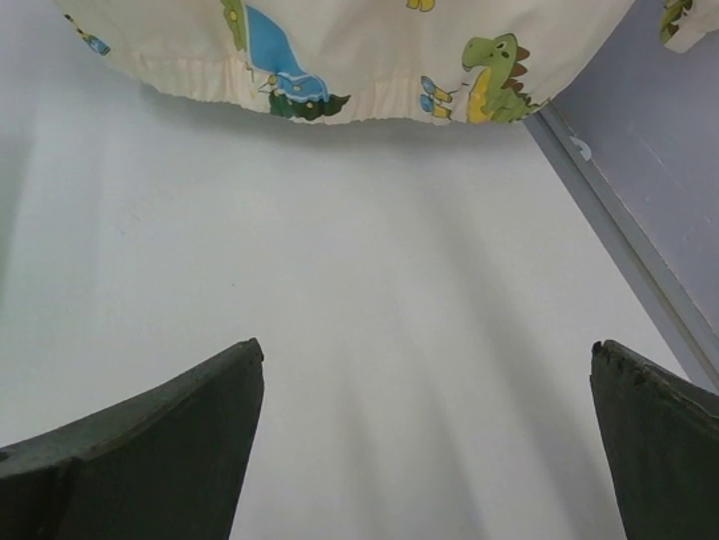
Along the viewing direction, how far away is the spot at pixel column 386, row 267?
0.303 m.
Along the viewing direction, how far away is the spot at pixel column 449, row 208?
0.338 m.
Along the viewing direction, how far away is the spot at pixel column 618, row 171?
0.427 m.
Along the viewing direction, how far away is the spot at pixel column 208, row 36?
0.292 m.
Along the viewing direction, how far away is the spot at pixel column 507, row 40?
0.283 m.
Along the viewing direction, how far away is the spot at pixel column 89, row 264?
0.284 m.
